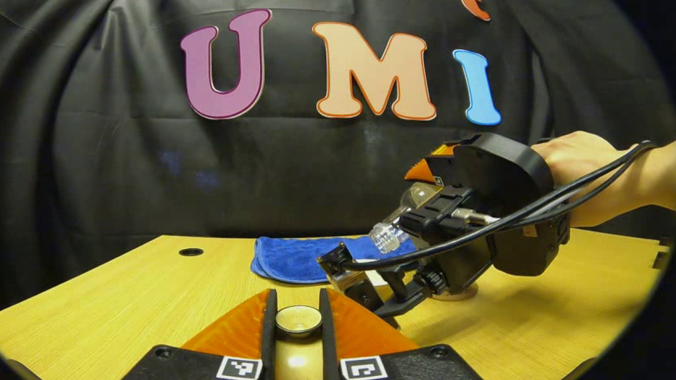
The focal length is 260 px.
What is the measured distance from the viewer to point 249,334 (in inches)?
3.77

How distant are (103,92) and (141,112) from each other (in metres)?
0.141

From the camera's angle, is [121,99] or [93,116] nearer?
[93,116]

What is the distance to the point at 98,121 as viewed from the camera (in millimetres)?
417

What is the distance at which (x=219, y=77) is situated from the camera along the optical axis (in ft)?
1.666

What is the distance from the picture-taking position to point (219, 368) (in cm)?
6.0

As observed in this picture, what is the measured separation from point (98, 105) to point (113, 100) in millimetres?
45

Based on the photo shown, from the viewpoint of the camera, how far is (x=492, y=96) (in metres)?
0.675

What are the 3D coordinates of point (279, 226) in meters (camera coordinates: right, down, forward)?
(-0.142, 0.104, 0.624)

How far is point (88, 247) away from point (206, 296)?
1.587ft

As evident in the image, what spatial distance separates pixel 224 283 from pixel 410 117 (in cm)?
58.0

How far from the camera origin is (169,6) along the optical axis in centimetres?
44.3

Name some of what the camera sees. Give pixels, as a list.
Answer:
- teacup lid (298, 320)

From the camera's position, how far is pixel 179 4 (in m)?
0.451

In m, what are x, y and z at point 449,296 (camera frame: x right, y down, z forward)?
(0.149, 0.156, 0.291)

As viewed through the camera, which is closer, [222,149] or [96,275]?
[96,275]

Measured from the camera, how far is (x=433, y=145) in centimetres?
64.9
